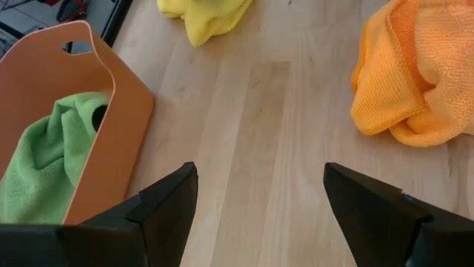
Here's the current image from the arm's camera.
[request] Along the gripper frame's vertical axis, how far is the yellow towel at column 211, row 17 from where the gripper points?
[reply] Up: 9.2 cm
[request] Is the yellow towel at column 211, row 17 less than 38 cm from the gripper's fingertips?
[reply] Yes
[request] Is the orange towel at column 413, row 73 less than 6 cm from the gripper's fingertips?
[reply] No
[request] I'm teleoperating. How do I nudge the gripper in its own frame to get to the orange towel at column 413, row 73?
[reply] Right: 11.0 cm, then up: 4.0 cm, then forward: 7.2 cm
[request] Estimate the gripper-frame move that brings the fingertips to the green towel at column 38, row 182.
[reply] Left: 22.2 cm, then down: 7.6 cm, then forward: 12.1 cm
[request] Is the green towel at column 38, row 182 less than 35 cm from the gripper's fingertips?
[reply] Yes
